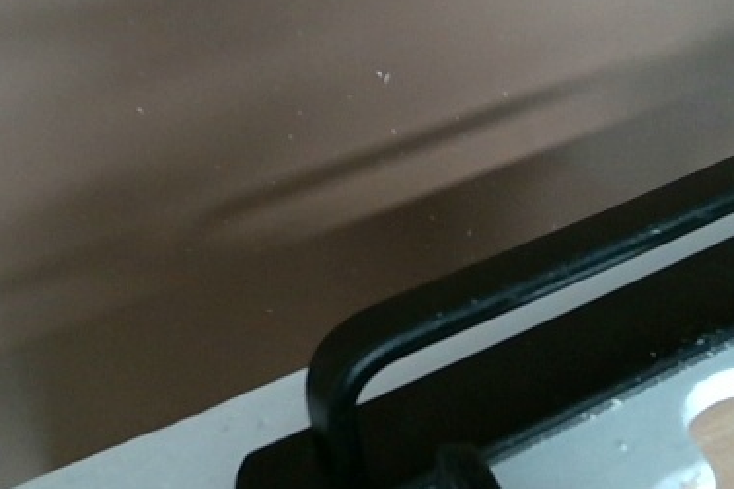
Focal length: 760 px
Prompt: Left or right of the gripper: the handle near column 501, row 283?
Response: right

